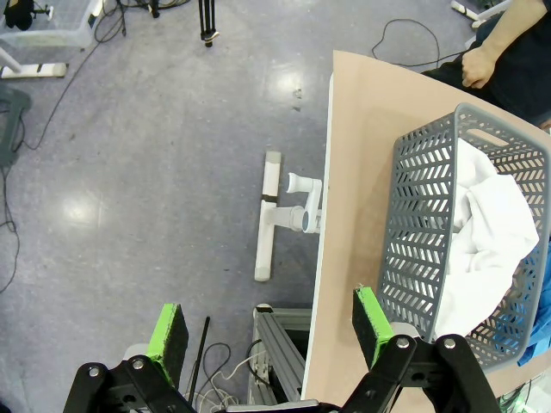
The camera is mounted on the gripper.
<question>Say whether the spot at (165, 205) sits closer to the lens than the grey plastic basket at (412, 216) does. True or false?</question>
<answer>False</answer>
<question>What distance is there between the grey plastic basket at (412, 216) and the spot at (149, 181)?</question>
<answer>105.5 centimetres</answer>
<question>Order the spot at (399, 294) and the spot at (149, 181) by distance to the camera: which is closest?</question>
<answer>The spot at (399, 294)</answer>
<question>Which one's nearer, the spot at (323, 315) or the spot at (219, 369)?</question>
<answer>The spot at (323, 315)</answer>
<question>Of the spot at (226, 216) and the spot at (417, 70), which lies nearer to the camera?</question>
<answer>The spot at (226, 216)</answer>
